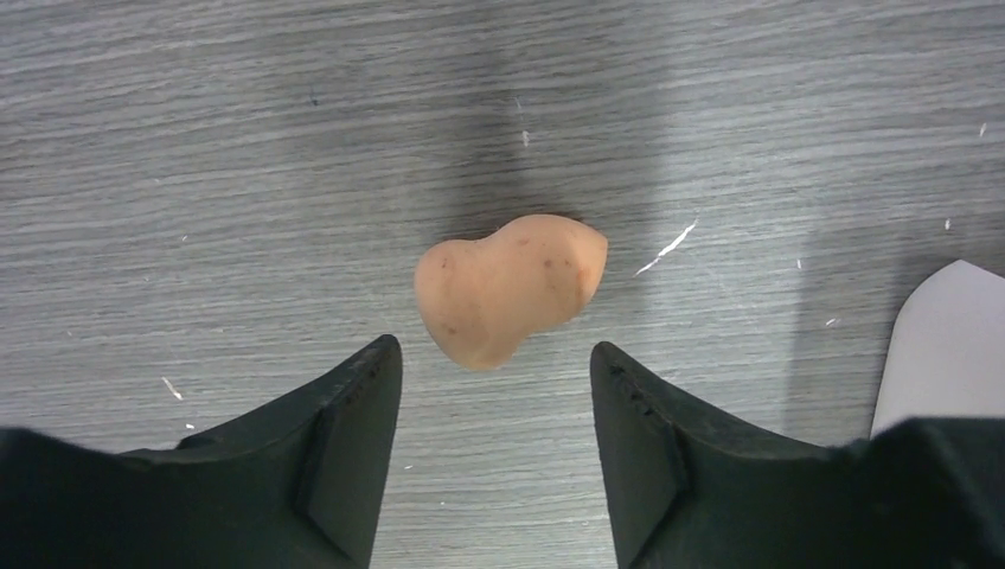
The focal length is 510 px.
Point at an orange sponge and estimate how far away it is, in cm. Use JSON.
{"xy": [510, 288], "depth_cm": 13.3}
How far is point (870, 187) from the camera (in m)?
0.149
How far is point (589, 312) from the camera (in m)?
0.169
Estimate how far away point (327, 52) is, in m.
0.143
